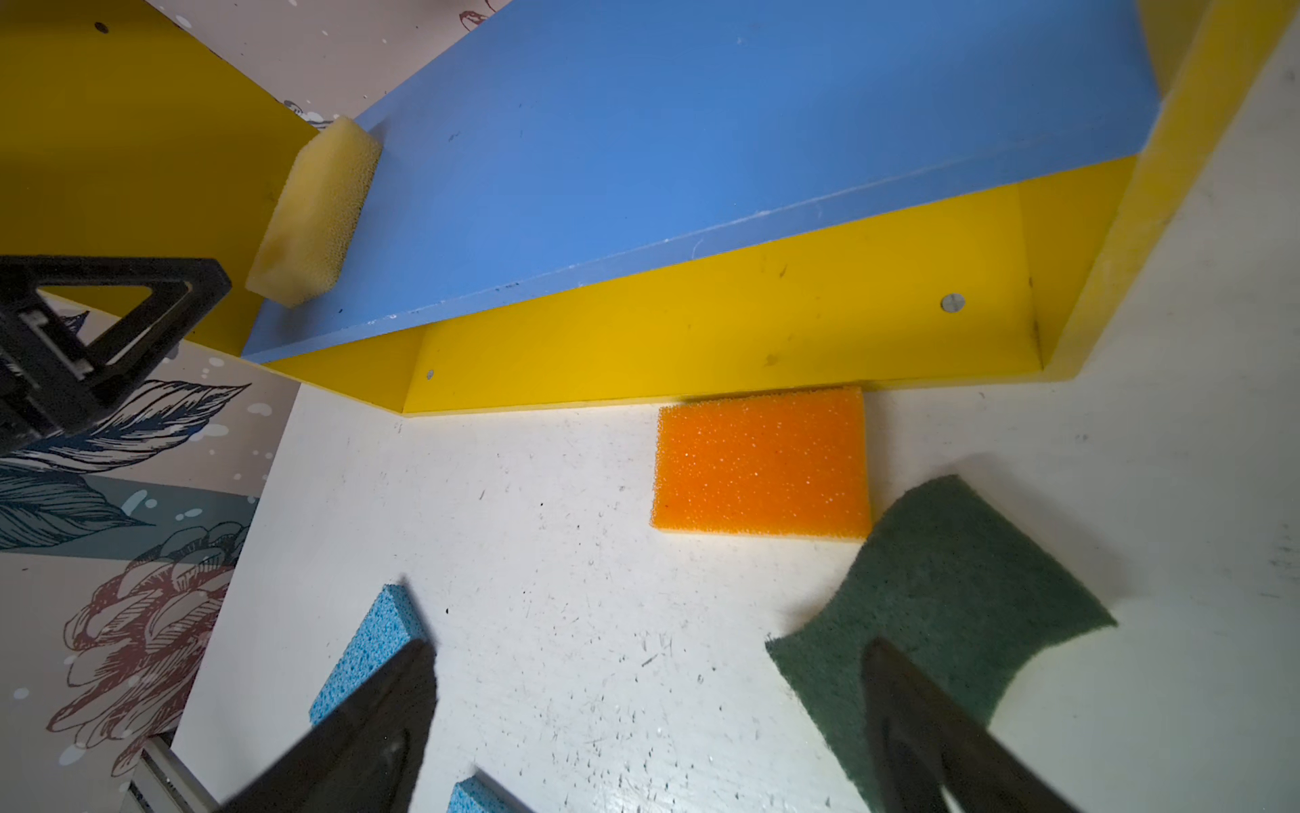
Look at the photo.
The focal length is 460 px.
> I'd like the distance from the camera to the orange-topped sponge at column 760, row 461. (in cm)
24.0 centimetres or so.
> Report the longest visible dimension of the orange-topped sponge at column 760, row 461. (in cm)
close to 11.3 centimetres
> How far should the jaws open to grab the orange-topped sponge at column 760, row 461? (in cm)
Best guess: 6.9 centimetres.
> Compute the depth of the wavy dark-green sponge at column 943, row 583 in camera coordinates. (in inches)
It's 7.2 inches away.
